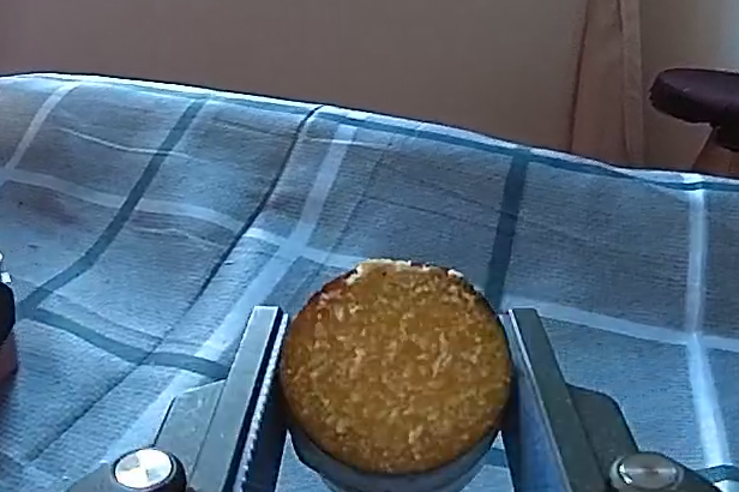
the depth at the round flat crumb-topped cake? Around 10.0 centimeters
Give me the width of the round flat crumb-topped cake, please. Around 3.3 centimeters
